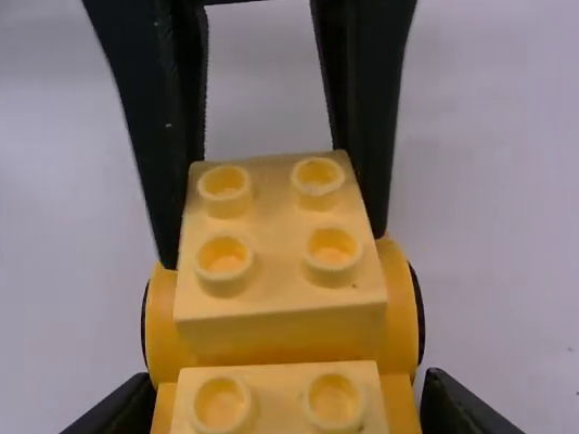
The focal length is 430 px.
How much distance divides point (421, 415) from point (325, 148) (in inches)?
4.30

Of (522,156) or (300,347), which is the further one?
(522,156)

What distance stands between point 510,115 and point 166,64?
160 millimetres

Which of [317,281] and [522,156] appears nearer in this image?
[317,281]

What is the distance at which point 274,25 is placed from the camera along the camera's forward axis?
0.266 meters

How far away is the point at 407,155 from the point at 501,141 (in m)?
0.039

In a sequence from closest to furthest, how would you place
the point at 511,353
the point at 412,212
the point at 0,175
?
the point at 511,353 < the point at 412,212 < the point at 0,175

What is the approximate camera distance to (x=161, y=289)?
83 mm

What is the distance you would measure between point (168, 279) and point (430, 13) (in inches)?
9.88

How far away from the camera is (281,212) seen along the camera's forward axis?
7.6 centimetres

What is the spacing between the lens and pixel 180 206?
0.077m

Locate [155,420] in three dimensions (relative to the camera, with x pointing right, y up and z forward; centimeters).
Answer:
(-2.4, -3.6, 7.3)

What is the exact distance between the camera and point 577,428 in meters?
0.094

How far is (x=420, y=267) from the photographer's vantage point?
0.129 metres

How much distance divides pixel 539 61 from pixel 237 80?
0.494ft

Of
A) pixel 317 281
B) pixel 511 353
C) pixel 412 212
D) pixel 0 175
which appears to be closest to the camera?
pixel 317 281

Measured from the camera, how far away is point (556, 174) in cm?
15.5

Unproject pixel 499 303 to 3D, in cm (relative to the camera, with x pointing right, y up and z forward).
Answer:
(5.9, -2.4, 11.8)

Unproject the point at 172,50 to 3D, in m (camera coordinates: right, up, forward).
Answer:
(-0.020, 0.029, 0.074)

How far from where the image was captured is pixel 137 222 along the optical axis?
15.0 cm

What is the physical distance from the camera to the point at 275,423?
2.34 inches

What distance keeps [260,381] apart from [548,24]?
0.270m
